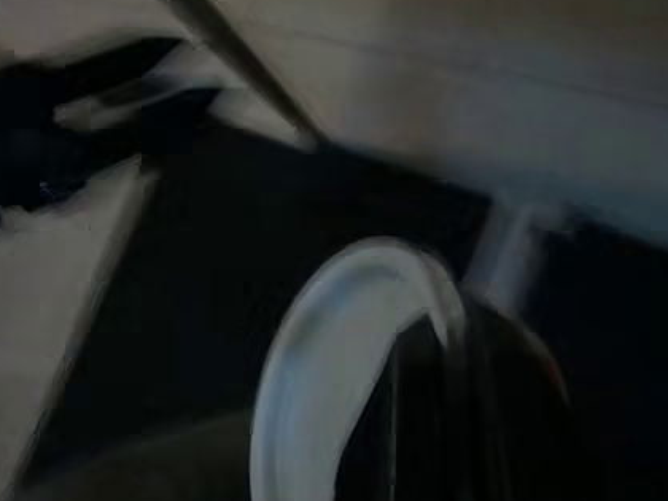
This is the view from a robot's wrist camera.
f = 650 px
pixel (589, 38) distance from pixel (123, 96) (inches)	30.5
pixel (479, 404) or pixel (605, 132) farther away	pixel (605, 132)
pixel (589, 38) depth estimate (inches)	34.1
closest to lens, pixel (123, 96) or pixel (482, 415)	pixel (482, 415)
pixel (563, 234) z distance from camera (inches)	33.0
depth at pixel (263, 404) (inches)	6.4
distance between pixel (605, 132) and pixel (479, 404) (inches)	33.5
